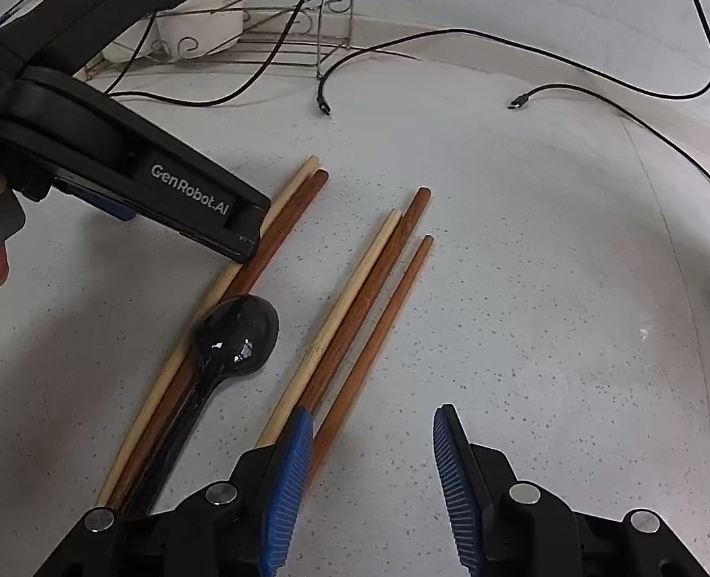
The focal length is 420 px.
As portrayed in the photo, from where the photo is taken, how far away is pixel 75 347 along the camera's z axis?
164mm

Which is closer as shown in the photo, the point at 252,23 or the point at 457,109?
the point at 457,109

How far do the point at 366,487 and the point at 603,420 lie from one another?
105 millimetres

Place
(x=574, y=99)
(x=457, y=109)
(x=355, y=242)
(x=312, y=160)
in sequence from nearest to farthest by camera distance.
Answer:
(x=355, y=242), (x=312, y=160), (x=457, y=109), (x=574, y=99)

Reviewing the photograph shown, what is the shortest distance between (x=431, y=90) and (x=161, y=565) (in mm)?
367

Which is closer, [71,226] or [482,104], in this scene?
[71,226]

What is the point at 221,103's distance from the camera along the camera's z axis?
308mm

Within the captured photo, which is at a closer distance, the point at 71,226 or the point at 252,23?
the point at 71,226

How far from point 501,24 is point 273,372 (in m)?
0.390

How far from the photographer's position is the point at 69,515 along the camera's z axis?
0.116 metres

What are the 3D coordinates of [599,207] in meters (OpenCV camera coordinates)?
(0.162, -0.057, 0.239)

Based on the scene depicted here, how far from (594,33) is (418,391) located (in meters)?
0.394

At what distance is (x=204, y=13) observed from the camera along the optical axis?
12.19 inches

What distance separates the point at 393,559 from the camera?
117mm

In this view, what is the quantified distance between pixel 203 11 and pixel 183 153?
1.025ft

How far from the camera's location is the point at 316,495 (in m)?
0.131

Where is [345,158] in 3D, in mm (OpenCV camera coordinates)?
(-6, -83, 255)

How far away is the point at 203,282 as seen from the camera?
0.190 meters

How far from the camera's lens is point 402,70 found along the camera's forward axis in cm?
35.6

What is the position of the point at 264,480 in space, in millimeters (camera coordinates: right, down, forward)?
(-20, 41, 82)

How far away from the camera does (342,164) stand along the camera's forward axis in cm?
25.0

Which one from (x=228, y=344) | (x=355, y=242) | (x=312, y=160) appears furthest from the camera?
(x=312, y=160)

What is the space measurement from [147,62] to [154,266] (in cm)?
33.8
